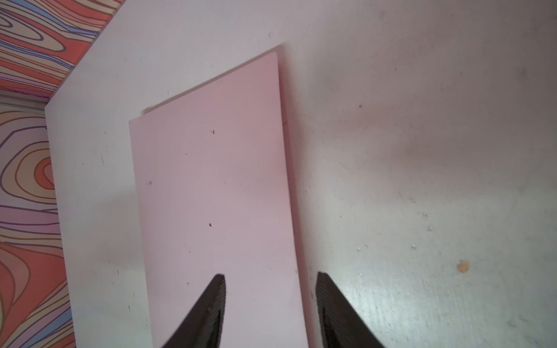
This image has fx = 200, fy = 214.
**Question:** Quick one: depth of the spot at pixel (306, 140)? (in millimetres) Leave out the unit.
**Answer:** 172

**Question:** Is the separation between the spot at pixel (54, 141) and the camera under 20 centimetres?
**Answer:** nope

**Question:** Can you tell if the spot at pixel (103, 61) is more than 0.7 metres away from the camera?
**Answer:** nope

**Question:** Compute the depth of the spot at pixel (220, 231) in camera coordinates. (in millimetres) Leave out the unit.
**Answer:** 229

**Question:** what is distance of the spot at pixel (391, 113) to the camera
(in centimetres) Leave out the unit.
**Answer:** 13.9

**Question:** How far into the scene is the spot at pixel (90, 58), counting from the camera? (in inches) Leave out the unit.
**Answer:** 15.1

